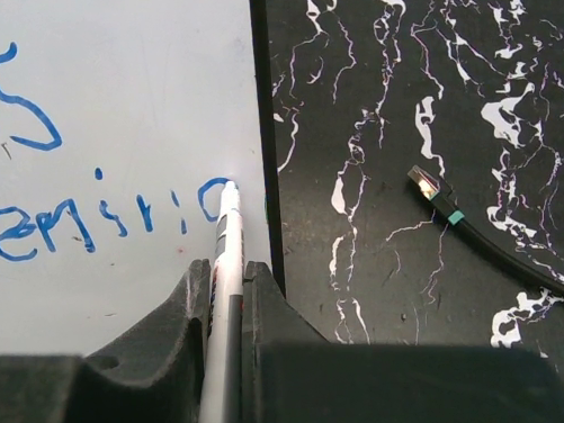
Do you think pixel 499,50 or pixel 2,75 is closer to the camera? Tell me briefly.
pixel 2,75
Quick one: depth of pixel 266,222? Tell me briefly.
I'd estimate 9 inches.
Which one is more distant from the lens: pixel 205,37 or pixel 302,132? Tell me briefly.
Pixel 302,132, it's more distant.
Find the depth of pixel 370,188. Tell me briefly.
I'd say 13 inches.
What's the range from the camera to pixel 329,105? Tell me briefly.
14 inches or so.
